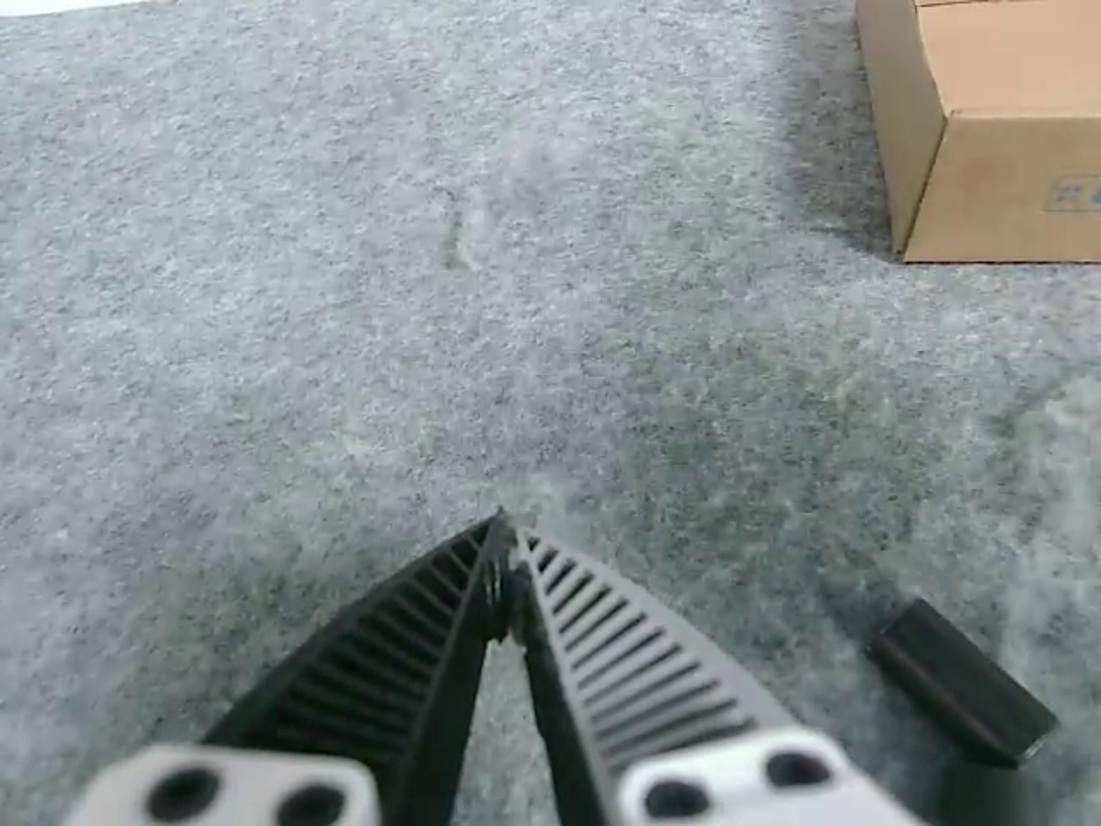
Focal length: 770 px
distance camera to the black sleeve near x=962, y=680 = 6 inches
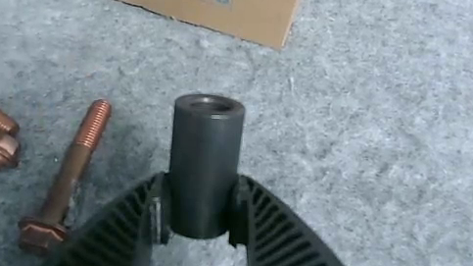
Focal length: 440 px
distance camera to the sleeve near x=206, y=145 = 4 inches
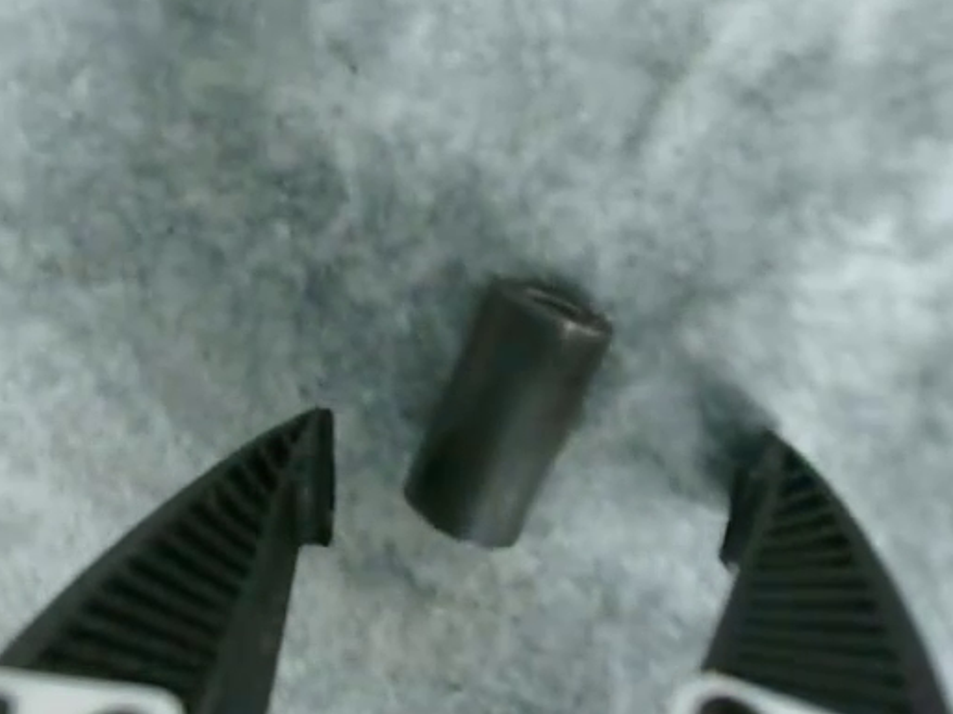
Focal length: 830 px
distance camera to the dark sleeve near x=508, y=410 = 4 inches
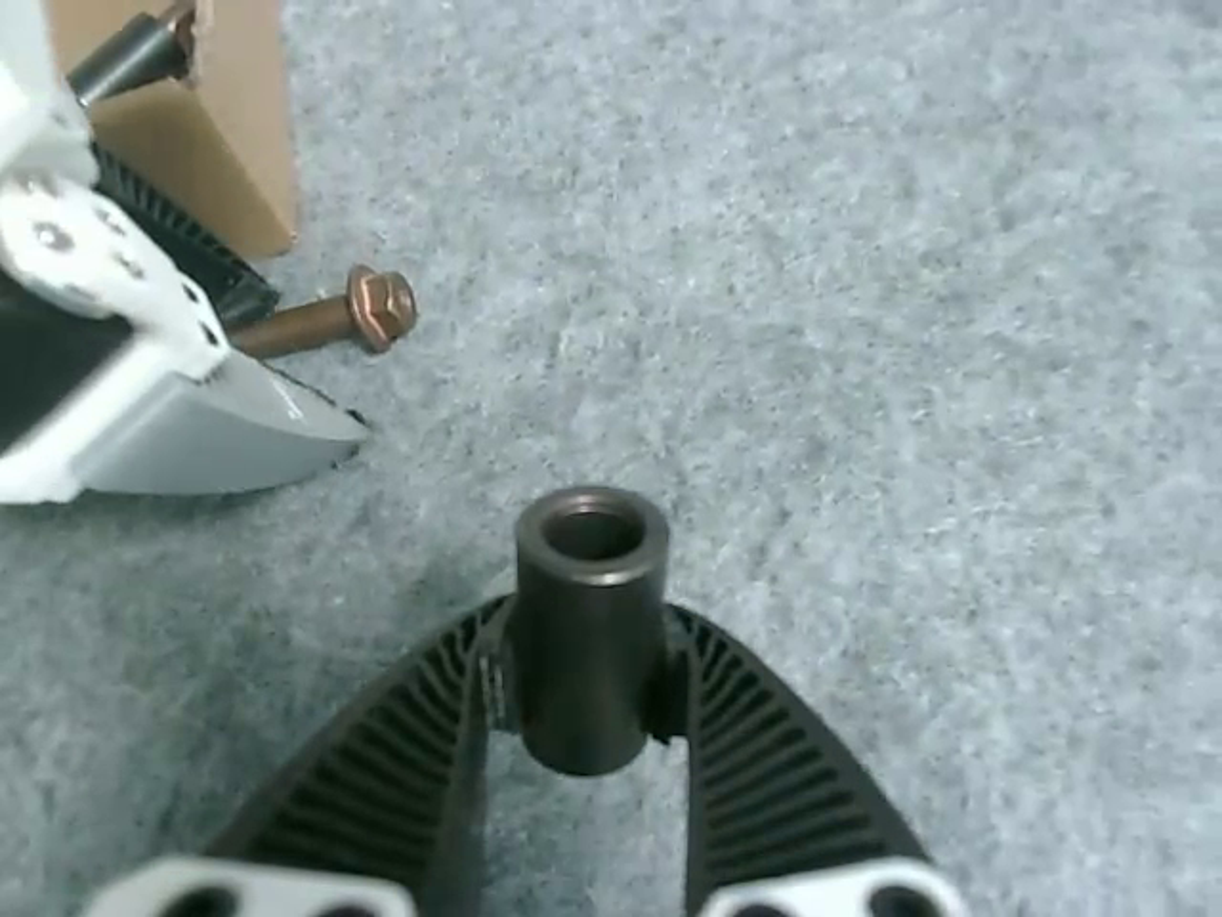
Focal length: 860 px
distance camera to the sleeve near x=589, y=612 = 4 inches
